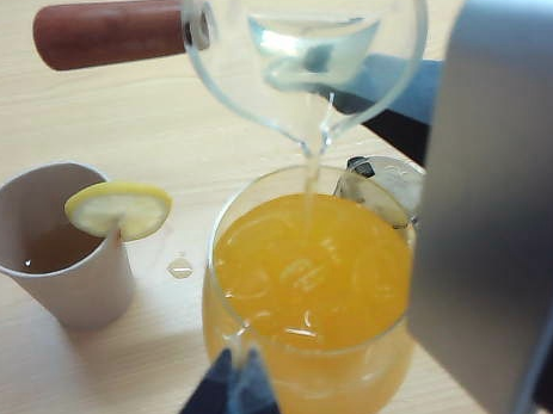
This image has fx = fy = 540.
The left/right displacement of the reddish-brown handle nub relative to the tool tip is 2.0 inches to the left.
Moving straight along its axis, the tool tip reaches the level of the reddish-brown handle nub after 3.3 inches.
Distance from the claw tips to the lemon slice is estimated at 8.2 inches.
For the jaws to point directly at the reddish-brown handle nub, the camera frame direction is up.
